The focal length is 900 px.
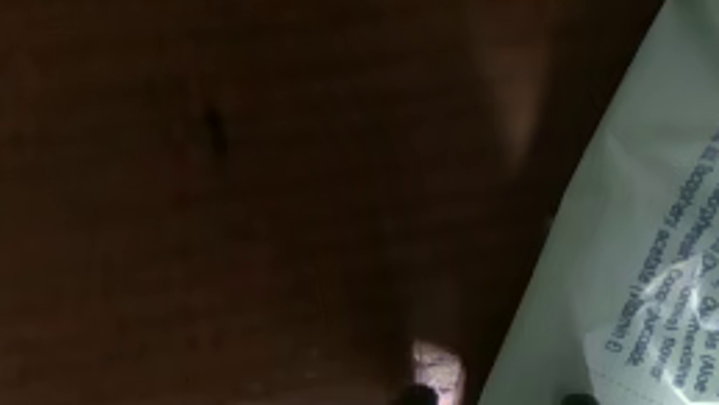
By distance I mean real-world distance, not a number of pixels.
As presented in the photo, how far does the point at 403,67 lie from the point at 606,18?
0.072 feet

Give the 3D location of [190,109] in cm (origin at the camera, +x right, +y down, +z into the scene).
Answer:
(-1.6, -0.9, 8.9)

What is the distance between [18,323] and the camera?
9.5 cm

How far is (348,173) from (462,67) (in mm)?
16

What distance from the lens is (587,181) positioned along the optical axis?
0.281ft

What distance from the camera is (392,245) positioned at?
0.319 feet

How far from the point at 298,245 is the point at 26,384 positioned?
0.030 meters

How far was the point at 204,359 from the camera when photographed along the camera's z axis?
0.326 feet

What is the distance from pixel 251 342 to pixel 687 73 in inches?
2.08

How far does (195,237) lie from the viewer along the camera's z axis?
0.309 ft

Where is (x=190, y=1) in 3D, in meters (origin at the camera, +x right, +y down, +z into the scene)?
(-0.015, -0.019, 0.086)

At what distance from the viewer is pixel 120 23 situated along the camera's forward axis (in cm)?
8.6

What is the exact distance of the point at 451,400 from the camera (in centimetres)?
10.5

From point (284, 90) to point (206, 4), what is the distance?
0.036ft

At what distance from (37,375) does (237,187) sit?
28 millimetres

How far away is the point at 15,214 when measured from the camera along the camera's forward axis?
0.300 feet

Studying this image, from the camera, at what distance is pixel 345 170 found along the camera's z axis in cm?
9.3

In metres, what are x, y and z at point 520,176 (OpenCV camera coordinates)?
(0.017, -0.003, 0.096)
